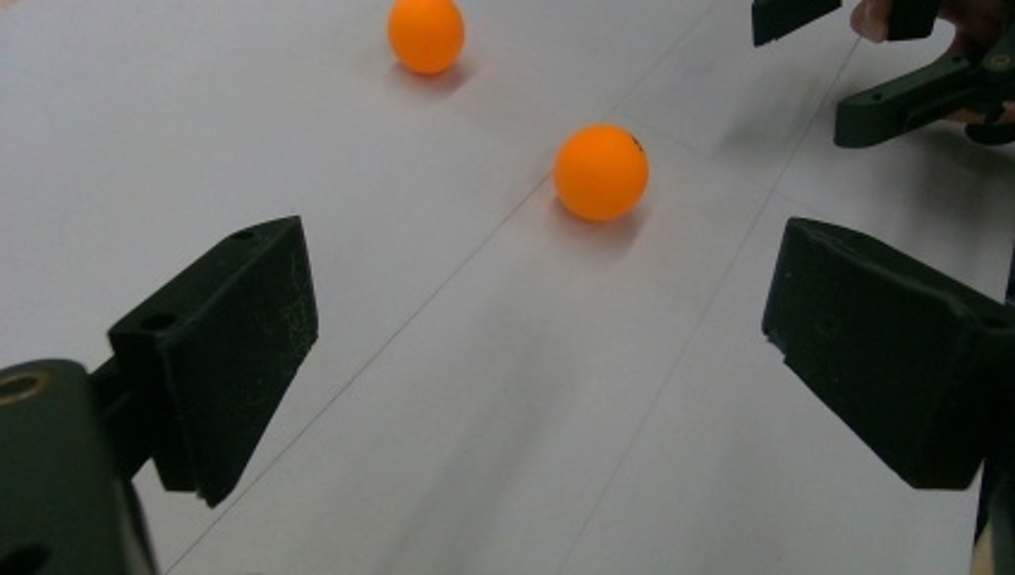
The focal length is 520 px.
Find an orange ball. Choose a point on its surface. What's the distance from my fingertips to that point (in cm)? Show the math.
Where the fingertips would meet: at (529, 265), depth ≈ 10.8 cm
Orange ball: at (602, 168), depth ≈ 20.6 cm
Ahead = object depth - fingertip depth = 20.6 - 10.8 = 9.8 cm
Right of the fingertips ≈ 3.3 cm
Down from the fingertips ≈ -4.3 cm
Distance = sqrt(ahead^2 + right^2 + down^2) = sqrt(9.8^2 + 3.3^2 + (-4.3)^2) = 11.2 cm
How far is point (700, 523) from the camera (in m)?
0.17
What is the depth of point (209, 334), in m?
0.07
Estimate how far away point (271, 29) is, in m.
0.29
